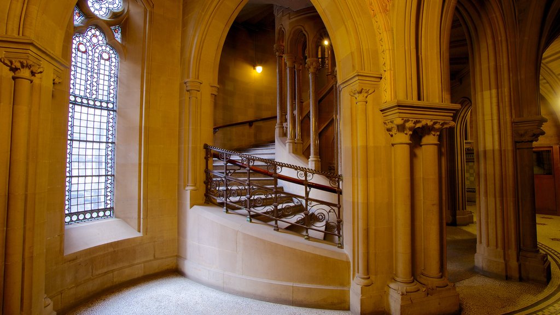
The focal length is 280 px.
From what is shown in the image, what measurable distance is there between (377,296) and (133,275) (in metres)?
3.25

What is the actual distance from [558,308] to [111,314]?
4921 millimetres

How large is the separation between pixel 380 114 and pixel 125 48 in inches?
153

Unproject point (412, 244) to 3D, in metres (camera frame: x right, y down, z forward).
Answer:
(1.39, 0.92, 2.97)

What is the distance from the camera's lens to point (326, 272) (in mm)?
3158

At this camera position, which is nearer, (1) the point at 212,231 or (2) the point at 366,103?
(2) the point at 366,103

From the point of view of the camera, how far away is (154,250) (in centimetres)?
421

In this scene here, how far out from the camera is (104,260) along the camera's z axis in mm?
3656

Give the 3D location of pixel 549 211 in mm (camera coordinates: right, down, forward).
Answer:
(9329, 1862, 9758)

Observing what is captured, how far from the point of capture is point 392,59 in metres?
3.00

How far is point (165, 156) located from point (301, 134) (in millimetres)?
3893

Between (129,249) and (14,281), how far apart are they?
162 cm

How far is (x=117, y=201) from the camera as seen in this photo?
13.8 ft

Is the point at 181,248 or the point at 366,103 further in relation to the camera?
the point at 181,248

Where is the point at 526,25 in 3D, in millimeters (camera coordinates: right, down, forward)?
(3743, -1998, 4289)

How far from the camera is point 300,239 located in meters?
3.40

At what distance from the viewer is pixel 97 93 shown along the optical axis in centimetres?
407

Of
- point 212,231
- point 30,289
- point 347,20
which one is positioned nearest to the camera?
point 30,289

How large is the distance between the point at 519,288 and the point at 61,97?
20.1ft

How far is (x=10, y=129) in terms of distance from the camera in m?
2.35

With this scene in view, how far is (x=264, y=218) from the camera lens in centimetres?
423

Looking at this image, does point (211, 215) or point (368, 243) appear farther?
point (211, 215)

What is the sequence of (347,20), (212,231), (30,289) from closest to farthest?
(30,289) → (347,20) → (212,231)
